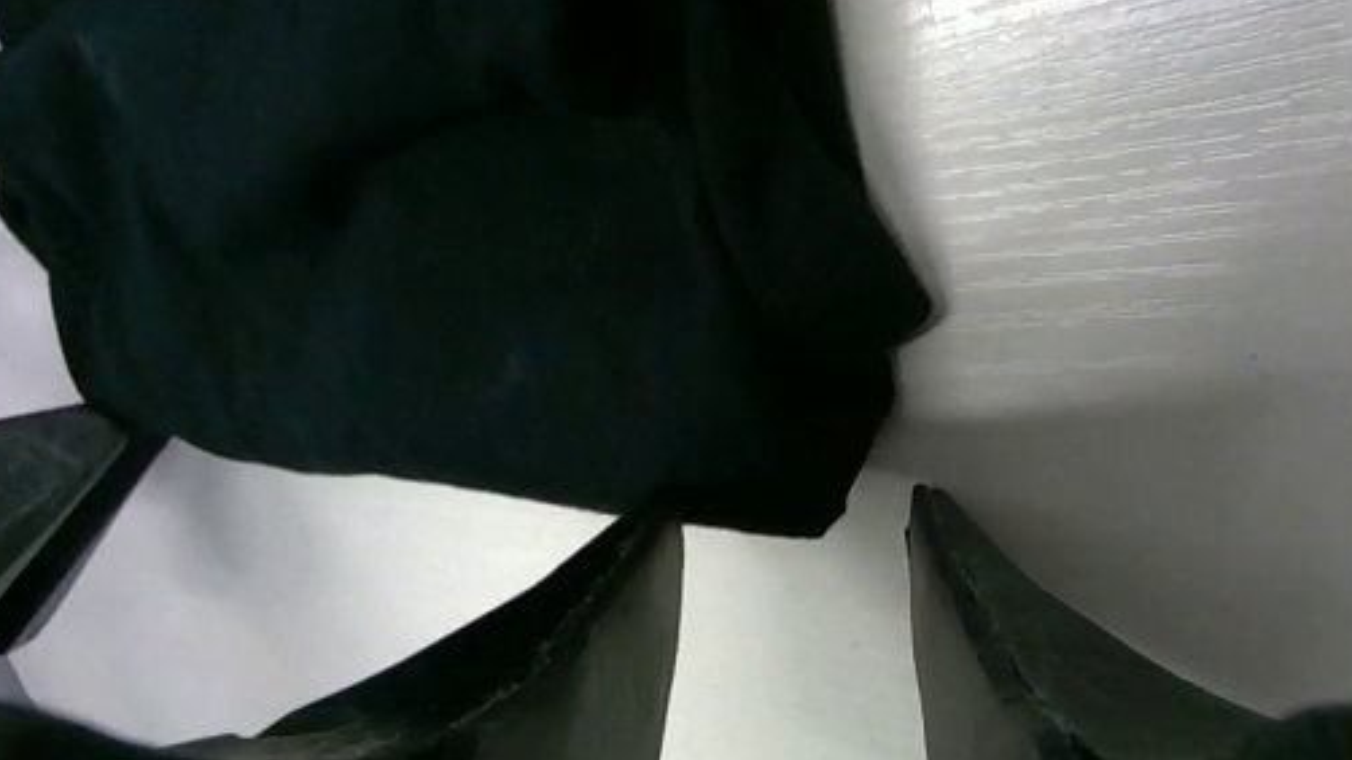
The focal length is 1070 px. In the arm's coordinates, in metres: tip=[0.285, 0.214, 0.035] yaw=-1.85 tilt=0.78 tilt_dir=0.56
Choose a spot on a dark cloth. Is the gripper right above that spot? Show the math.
Dark cloth: at (410, 106)
Going straight down, the gripper lands at: (794, 520)
Error right in the picture ~ -0.050 m
Error up in the picture ~ 0.055 m
Picture right, in the arm's axes = (cos(yaw), sin(yaw)) = (cos(-1.85), sin(-1.85)) = (-0.276, -0.961)
Picture up, in the arm's axes = (-sin(yaw), cos(yaw)) = (0.961, -0.276)
Move = error right * picture right + error up * picture up = -0.050 * (-0.276, -0.961) + 0.055 * (0.961, -0.276) = (0.067, 0.033) m
Goal = tip + move = (0.285, 0.214) + (0.067, 0.033) = (0.352, 0.247) m
Distance to move = sqrt(0.067**2 + 0.033**2) = 0.075 m
Lined up (within 0.02 m)? 0.075 >= 0.02, so no
